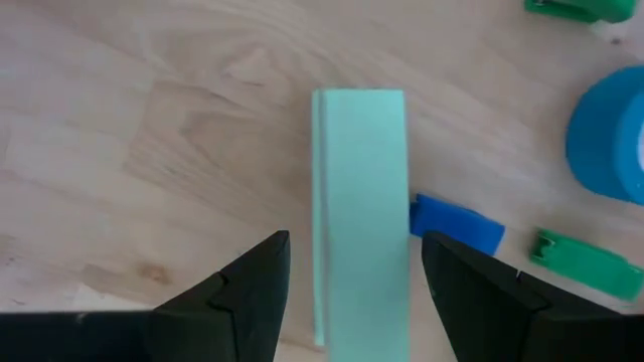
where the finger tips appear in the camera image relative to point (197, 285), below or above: Above
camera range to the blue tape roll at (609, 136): 13.5 centimetres
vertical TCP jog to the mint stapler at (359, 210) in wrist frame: Up: 0.9 centimetres
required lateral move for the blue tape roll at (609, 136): Right
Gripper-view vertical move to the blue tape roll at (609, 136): Up
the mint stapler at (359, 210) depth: 11.1 centimetres
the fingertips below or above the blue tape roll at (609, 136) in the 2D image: Below
